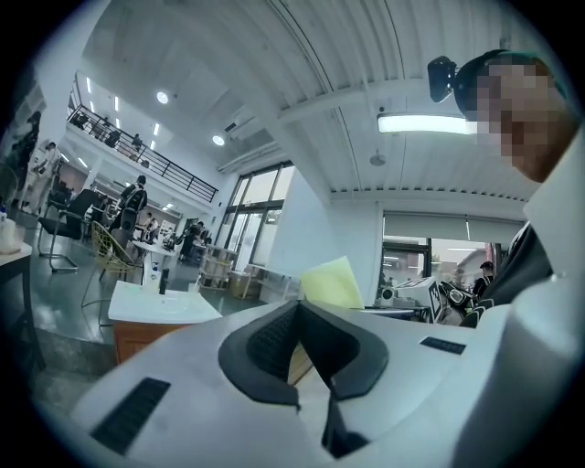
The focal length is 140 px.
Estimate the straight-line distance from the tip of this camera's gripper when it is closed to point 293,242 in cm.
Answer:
300.9

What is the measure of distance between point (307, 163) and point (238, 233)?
3704 millimetres

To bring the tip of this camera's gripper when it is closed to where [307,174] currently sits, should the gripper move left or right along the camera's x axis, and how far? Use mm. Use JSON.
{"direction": "right", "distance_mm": 200}

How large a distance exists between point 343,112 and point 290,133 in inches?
26.97

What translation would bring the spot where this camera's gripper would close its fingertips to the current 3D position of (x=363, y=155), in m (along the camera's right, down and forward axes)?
(0.996, -1.186, 1.645)

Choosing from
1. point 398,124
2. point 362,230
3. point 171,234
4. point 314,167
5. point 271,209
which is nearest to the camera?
point 398,124

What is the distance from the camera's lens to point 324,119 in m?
1.370

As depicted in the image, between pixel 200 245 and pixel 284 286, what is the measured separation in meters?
3.441

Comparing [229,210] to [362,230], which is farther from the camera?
[229,210]

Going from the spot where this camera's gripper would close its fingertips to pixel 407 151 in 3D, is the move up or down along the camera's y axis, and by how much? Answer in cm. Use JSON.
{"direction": "up", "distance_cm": 114.7}

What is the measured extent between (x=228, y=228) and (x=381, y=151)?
5.253 metres

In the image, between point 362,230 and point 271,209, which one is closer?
point 362,230

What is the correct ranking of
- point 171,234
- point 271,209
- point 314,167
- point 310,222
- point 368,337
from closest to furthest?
1. point 368,337
2. point 314,167
3. point 310,222
4. point 271,209
5. point 171,234

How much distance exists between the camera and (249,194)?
5226 mm

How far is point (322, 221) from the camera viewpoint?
2927 millimetres

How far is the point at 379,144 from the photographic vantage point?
4.837 feet

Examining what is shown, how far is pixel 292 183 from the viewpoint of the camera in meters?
3.809

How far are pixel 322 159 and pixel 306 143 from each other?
389 millimetres

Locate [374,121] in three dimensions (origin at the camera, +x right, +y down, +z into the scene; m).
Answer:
(0.906, -1.278, 1.189)

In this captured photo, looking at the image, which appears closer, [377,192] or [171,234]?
[377,192]

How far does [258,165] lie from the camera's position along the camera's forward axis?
5286 mm

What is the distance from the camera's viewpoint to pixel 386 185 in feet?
7.186

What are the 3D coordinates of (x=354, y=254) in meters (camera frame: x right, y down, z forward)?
(1.079, 0.398, 2.384)

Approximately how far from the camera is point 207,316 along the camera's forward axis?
0.645m

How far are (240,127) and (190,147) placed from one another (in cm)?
262.6

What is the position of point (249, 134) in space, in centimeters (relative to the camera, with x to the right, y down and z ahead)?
(-165.7, -362.4, 434.1)

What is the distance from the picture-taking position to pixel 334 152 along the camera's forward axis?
184.6 centimetres
